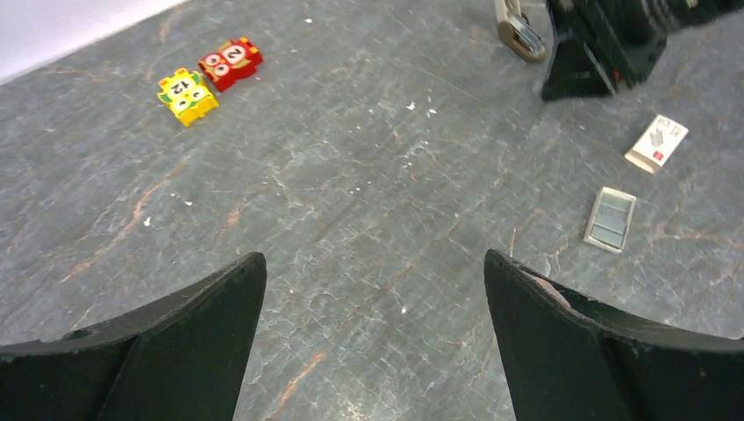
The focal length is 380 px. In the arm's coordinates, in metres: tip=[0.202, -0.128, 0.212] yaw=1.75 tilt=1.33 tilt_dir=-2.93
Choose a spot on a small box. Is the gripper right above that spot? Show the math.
Small box: at (649, 153)
Going straight down, the gripper lands at: (401, 331)
Offset right in the image: about 0.244 m
Offset up in the image: about 0.155 m
Image right, in the arm's axes = (cos(yaw), sin(yaw)) = (cos(1.75), sin(1.75)) = (-0.178, 0.984)
Image up, in the arm's axes = (-sin(yaw), cos(yaw)) = (-0.984, -0.178)
Move = offset right * image right + offset up * image up = 0.244 * (-0.178, 0.984) + 0.155 * (-0.984, -0.178) = (-0.196, 0.213) m
Goal = tip + move = (0.202, -0.128) + (-0.196, 0.213) = (0.006, 0.085) m
Distance to move = sqrt((-0.196)^2 + 0.213^2) = 0.289 m
Lined up (within 0.02 m)? 0.289 >= 0.02, so no
